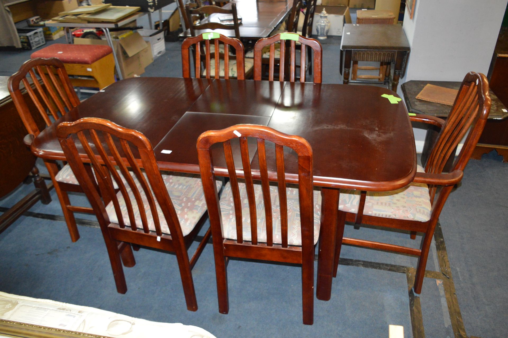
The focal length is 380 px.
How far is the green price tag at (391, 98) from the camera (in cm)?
185.6
